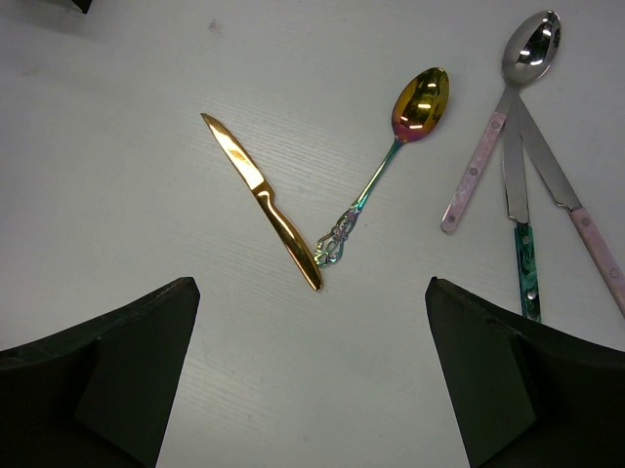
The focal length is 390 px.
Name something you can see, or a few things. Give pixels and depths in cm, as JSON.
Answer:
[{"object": "gold-bowled spoon", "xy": [420, 102], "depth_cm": 33.3}, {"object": "gold knife", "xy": [262, 200], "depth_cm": 37.0}, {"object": "pink-handled knife", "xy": [586, 229], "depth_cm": 31.4}, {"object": "pink-handled spoon", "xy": [532, 44], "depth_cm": 32.6}, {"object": "teal-handled knife", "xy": [522, 234], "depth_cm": 32.2}]

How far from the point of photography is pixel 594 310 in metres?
0.31

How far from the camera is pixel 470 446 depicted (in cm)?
10.8

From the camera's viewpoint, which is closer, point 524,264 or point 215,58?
point 524,264

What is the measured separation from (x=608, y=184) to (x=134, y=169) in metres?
0.45

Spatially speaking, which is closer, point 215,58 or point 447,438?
point 447,438

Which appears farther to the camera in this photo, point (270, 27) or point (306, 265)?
point (270, 27)

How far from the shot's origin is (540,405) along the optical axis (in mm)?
74

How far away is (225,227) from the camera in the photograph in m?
0.38

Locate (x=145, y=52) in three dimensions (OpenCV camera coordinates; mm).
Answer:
(-182, -200, 422)

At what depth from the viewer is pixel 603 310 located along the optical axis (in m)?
0.31

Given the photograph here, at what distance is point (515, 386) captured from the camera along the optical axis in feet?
0.27

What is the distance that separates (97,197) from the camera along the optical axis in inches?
15.95

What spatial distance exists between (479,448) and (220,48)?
0.42 metres

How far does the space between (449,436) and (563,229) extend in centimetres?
19.8

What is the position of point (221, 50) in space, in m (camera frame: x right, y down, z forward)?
(-0.093, -0.194, 0.405)

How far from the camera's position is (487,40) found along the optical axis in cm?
35.7

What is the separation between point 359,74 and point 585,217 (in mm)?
237
